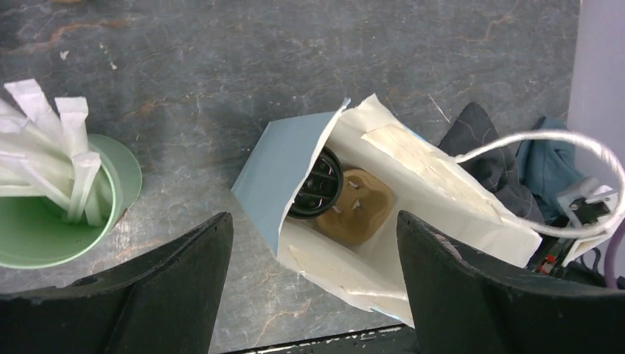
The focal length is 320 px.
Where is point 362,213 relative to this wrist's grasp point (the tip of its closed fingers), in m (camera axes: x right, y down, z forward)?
(0.071, 0.035, 0.335)

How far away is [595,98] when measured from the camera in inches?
27.30

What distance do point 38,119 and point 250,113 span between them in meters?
0.26

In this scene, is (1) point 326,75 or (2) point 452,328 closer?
(2) point 452,328

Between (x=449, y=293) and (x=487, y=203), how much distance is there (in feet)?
0.76

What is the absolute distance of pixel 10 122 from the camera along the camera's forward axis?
7.54 inches

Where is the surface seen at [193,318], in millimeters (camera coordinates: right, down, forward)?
(-39, 44, 100)

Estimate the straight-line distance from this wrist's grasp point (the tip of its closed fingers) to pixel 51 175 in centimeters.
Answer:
22.4

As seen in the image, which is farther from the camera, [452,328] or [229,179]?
[229,179]

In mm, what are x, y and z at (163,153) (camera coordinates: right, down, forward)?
(-194, -32, 401)

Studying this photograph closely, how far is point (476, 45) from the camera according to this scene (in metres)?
0.58

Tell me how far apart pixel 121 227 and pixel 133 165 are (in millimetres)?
80

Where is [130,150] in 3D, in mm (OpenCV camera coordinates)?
(-228, -33, 385)

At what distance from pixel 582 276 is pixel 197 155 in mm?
445

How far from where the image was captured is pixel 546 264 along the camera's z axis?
0.30m

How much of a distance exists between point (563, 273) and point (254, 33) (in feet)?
1.47

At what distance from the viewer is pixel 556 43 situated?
67.0 centimetres

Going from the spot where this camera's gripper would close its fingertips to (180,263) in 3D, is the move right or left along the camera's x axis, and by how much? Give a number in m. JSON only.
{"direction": "left", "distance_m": 0.037}

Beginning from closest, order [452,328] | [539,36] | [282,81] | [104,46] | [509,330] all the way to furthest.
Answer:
1. [509,330]
2. [452,328]
3. [104,46]
4. [282,81]
5. [539,36]

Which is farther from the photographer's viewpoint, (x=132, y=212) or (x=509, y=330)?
(x=132, y=212)

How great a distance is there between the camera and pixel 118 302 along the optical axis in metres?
0.06

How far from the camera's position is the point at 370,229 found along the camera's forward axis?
479mm

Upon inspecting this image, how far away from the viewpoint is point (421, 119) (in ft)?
1.81

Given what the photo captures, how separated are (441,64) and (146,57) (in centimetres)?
46.2

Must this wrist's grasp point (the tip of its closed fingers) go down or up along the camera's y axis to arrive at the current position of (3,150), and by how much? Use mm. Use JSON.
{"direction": "up", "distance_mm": 35}

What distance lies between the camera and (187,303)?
0.10 m

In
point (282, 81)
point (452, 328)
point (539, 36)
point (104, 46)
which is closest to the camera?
point (452, 328)
